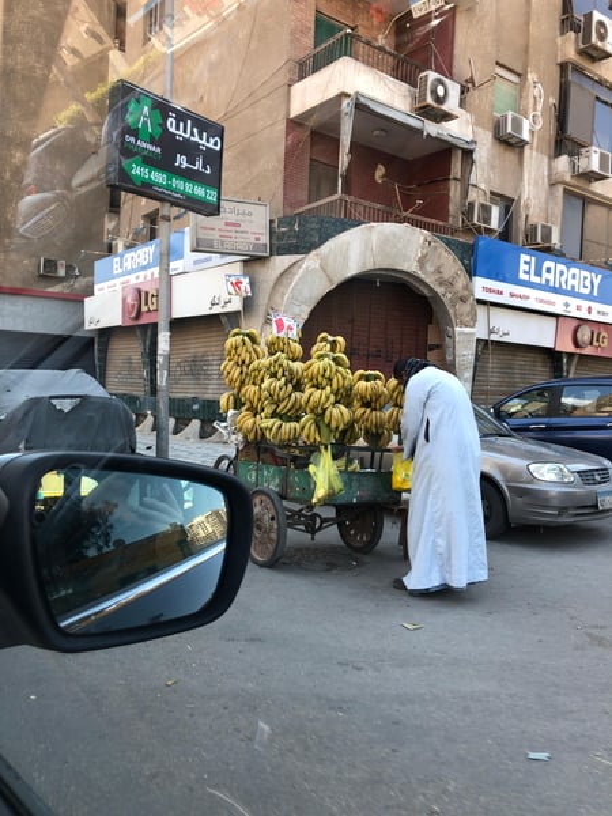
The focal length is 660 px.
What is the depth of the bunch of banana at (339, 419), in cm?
538.3
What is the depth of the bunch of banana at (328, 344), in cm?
595.7
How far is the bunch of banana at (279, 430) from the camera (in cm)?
557.8
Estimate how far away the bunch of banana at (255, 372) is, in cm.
582.8
